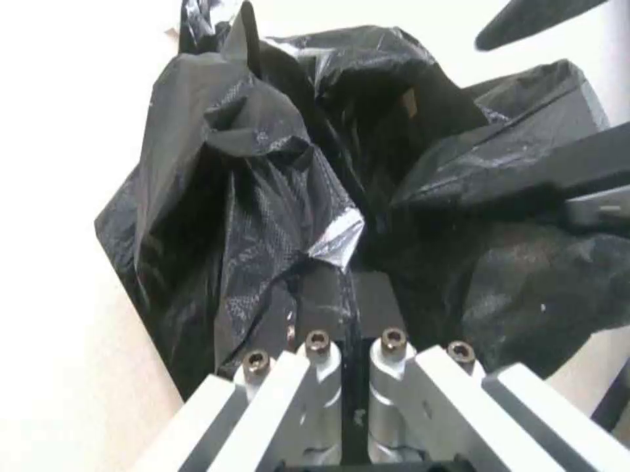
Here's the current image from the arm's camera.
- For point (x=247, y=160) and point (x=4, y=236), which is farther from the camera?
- Point (x=4, y=236).
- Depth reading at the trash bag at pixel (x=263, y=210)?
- 9.3 cm.
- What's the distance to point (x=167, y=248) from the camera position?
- 11.1 cm.
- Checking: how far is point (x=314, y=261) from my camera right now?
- 9.2 cm.
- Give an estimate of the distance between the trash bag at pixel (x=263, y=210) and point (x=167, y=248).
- 4.2 cm.
